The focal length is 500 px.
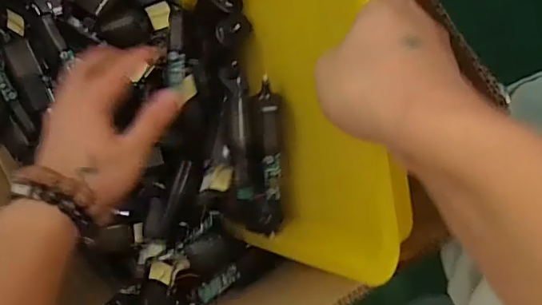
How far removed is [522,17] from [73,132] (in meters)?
0.586

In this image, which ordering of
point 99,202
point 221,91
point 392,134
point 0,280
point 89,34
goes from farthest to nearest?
point 89,34 > point 221,91 > point 99,202 > point 0,280 > point 392,134

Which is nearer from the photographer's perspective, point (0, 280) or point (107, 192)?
point (0, 280)

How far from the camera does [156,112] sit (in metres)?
0.380

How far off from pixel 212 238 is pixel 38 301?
233mm

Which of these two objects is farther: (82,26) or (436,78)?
(82,26)

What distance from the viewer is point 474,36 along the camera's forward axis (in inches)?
28.53

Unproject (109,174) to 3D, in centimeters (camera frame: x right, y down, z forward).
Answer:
(-11.2, 1.5, 34.7)

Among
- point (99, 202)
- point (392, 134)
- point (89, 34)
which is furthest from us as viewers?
point (89, 34)

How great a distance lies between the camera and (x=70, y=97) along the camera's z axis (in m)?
0.377

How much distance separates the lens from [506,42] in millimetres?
685

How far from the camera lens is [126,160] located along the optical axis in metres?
0.356

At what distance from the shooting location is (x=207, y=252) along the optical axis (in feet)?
1.639

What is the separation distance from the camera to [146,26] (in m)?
0.501

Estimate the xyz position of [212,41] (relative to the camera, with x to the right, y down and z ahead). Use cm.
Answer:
(-5.3, -10.1, 45.2)

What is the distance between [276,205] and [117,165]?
5.73 inches

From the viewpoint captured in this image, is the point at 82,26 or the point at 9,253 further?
the point at 82,26

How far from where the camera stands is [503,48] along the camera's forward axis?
27.24 inches

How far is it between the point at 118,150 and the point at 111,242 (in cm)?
22.4

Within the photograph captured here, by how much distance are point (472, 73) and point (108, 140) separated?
244 millimetres

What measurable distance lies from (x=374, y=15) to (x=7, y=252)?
24.0cm

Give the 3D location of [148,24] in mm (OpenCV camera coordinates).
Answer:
(-124, -129, 501)

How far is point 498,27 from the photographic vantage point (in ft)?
2.271
